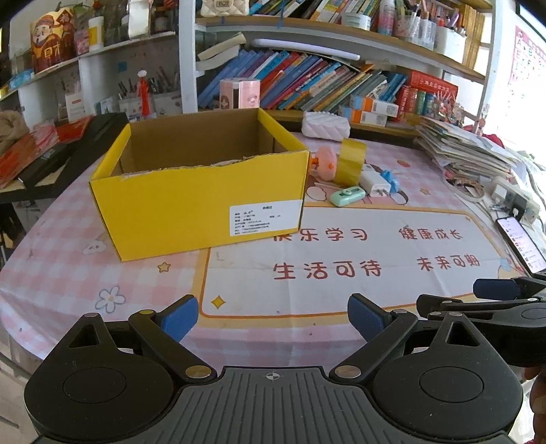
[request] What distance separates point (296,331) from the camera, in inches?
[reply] 9.2 in.
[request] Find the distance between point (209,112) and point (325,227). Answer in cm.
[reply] My estimate is 27.4 cm.
